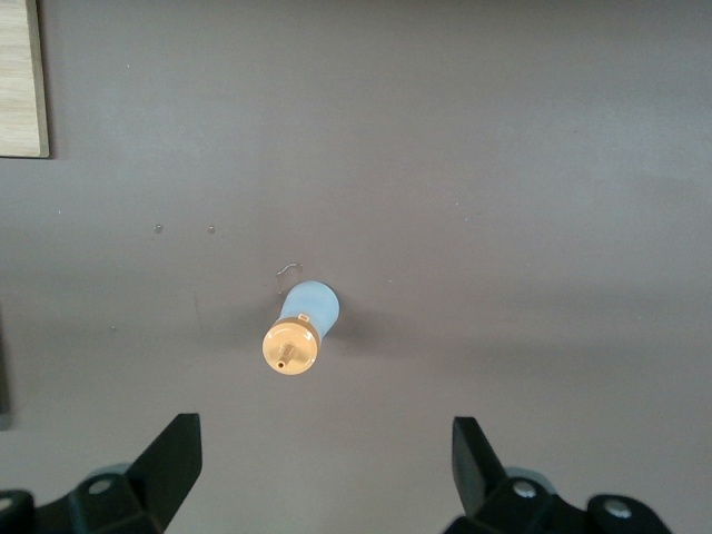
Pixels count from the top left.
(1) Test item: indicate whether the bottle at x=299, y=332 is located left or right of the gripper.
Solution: I'm going with left.
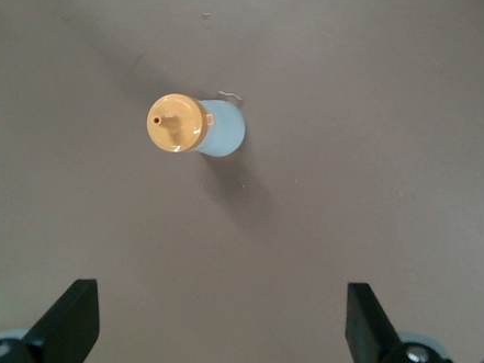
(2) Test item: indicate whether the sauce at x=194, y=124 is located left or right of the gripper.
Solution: I'm going with left.
